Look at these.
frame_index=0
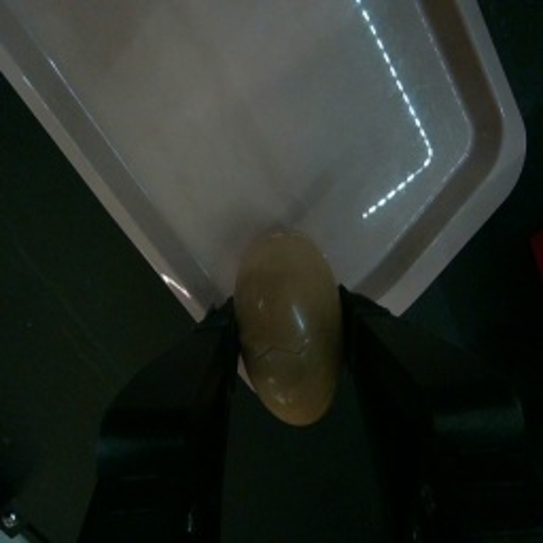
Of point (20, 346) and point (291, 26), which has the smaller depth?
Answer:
point (291, 26)
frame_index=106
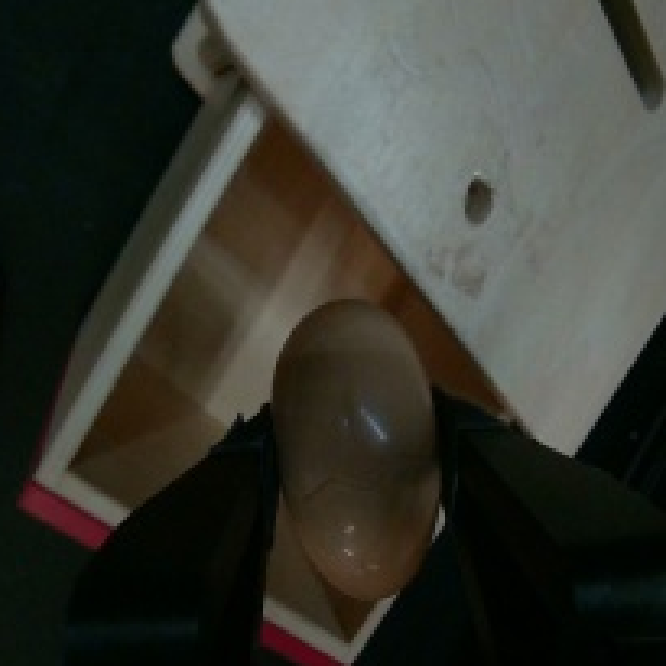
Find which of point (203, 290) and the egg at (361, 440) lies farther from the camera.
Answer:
point (203, 290)
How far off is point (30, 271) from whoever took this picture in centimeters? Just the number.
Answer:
19.2
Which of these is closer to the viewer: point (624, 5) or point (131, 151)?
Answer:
point (624, 5)
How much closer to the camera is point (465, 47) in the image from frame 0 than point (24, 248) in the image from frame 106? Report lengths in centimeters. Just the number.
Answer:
6.0
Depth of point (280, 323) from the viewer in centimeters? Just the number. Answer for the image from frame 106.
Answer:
22.1
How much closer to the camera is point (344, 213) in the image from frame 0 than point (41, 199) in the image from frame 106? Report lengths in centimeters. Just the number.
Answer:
3.2
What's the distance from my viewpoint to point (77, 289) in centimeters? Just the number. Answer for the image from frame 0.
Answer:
17.2
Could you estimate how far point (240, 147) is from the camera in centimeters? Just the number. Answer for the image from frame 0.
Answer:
14.9
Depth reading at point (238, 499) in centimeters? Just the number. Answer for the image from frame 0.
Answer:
21.0
